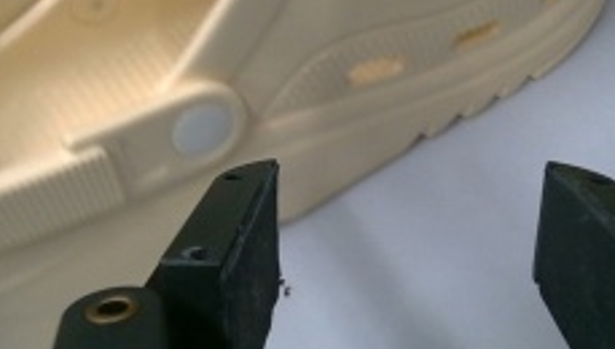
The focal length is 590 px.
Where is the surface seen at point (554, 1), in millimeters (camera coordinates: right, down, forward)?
(83, -58, 189)

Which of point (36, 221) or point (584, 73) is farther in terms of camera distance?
point (584, 73)

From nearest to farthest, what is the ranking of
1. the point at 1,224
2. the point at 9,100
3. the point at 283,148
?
the point at 1,224 → the point at 283,148 → the point at 9,100

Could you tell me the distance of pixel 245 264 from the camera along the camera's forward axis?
0.260 ft

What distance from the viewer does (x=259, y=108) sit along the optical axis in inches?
6.28

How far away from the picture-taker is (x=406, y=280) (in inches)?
6.72

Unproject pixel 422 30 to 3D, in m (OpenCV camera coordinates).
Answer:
(0.034, -0.043, 0.170)

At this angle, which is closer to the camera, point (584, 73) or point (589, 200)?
point (589, 200)

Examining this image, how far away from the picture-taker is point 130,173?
149 millimetres

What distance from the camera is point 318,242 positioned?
185 mm

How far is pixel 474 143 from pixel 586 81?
0.049m

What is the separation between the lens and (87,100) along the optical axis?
0.637ft

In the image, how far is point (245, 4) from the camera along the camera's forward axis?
142 mm

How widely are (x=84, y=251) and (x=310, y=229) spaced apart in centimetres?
6.7

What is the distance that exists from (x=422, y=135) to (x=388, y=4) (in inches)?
2.13

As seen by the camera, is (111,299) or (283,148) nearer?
(111,299)

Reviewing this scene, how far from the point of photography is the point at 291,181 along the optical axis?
17.9 centimetres

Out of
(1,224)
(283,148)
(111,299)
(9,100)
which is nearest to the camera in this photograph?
(111,299)

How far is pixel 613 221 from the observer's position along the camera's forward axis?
3.00 inches

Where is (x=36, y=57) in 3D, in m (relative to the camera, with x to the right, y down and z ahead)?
(-0.086, -0.038, 0.192)

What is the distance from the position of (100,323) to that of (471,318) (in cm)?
11.8

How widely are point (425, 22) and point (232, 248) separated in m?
0.116

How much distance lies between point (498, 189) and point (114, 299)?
14.0cm
